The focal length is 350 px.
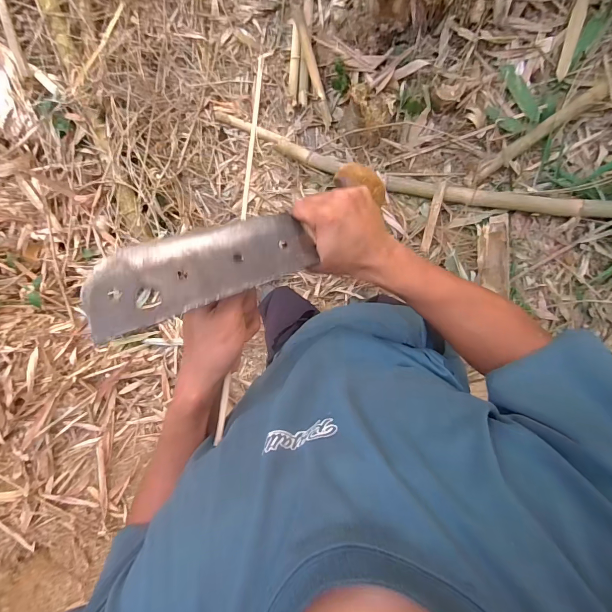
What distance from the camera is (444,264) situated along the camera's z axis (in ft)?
4.119

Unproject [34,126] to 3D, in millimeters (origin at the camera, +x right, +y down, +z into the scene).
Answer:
(-1110, -739, 1406)

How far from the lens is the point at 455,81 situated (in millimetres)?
1236

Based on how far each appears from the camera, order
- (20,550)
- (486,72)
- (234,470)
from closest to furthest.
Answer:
1. (234,470)
2. (20,550)
3. (486,72)

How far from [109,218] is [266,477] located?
53.17 inches

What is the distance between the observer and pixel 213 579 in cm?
20.3

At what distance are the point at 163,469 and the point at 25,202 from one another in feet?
4.928

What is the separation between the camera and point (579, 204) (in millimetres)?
1251

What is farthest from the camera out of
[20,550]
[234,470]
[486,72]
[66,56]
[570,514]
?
[66,56]

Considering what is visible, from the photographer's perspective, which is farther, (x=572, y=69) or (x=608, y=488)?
(x=572, y=69)

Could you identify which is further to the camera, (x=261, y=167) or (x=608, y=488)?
(x=261, y=167)

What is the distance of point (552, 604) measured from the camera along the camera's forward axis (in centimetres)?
16.8

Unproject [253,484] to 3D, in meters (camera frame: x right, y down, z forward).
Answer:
(-0.034, 0.118, 0.237)

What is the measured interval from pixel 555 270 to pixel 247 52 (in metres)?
1.589

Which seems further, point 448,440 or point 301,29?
point 301,29

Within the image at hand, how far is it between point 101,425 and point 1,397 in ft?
1.028

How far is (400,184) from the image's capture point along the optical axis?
1.384 meters

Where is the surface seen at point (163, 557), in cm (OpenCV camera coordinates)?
(-9.0, 15.9, 22.9)

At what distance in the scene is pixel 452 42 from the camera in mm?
1243

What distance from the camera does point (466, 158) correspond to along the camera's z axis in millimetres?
1347

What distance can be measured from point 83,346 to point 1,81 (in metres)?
1.189

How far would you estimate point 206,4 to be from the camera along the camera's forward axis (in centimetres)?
152.2

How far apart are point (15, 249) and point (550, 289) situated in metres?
2.008
